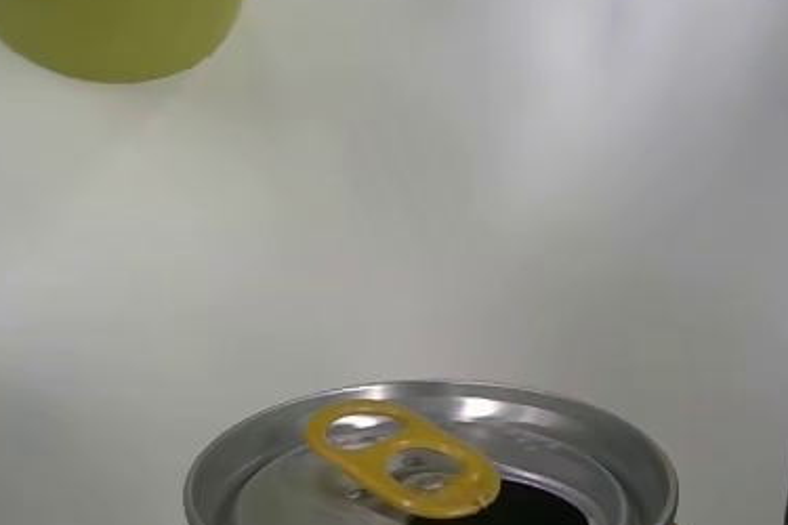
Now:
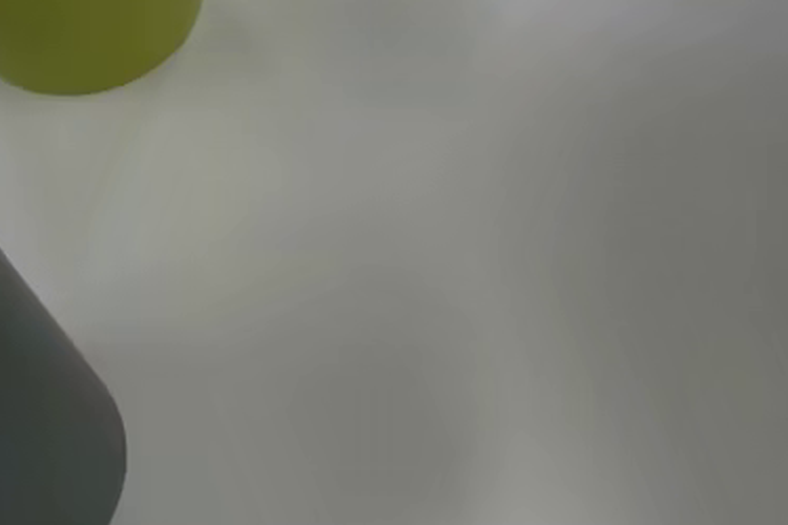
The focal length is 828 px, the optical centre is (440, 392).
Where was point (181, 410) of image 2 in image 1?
[45, 482]
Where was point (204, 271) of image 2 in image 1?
[127, 333]
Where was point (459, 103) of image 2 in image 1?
[451, 257]
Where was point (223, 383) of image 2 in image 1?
[103, 468]
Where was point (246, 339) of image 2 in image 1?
[146, 427]
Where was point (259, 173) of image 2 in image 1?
[225, 246]
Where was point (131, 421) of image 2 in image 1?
out of view
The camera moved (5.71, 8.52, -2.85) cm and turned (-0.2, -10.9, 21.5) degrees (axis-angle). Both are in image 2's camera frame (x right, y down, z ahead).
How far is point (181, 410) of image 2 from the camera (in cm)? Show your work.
In image 1: (45, 482)
Lens distortion: small
Without the rotation = (45, 482) rotated by (0.2, 10.9, -21.5) degrees = (276, 575)
Parallax in y = 575 - 410 = 165 px
Pixels from centre = 575 - 392 = 183 px
Depth = (focal length × move down - pixels from centre × move ahead) / parallax = (828 × 8.52 - 183 × (-2.85)) / 165 = (7054.56 - (-521.55)) / 165 = 7576.11 / 165 = 45.9 cm
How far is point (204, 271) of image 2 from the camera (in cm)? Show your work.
In image 1: (127, 333)
Lens distortion: small
Without the rotation = (127, 333) rotated by (0.2, 10.9, -21.5) degrees = (293, 418)
Parallax in y = 418 - 271 = 147 px
Pixels from centre = 418 - 392 = 26 px
Depth = (focal length × move down - pixels from centre × move ahead) / parallax = (828 × 8.52 - 26 × (-2.85)) / 147 = (7054.56 - (-74.1)) / 147 = 7128.66 / 147 = 48.5 cm
